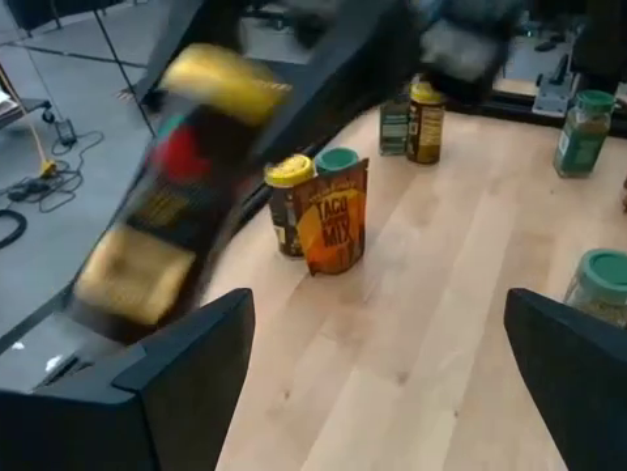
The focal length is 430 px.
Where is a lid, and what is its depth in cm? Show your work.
Location: (340, 157)
Edge pixels: (316, 166), (356, 152)
Apparent span = √((356 - 316)² + (166 - 152)²) = 42 px
Actual span ≈ 4.5 cm
Distance = focal length · actual span / apparent span = 430 · 4.5 / 42 = 46.1 cm
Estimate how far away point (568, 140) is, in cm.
54.5
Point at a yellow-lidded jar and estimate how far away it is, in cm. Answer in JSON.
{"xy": [288, 174], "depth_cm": 40.9}
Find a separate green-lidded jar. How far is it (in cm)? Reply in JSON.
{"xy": [610, 281], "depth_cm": 29.1}
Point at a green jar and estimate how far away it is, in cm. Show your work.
Location: (584, 135)
Edge pixels: (571, 176), (597, 90)
Apparent span = √((597 - 571)² + (176 - 90)²) = 90 px
Actual span ≈ 11.1 cm
Distance = focal length · actual span / apparent span = 430 · 11.1 / 90 = 53.0 cm
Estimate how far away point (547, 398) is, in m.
0.088
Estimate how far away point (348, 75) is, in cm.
15.2
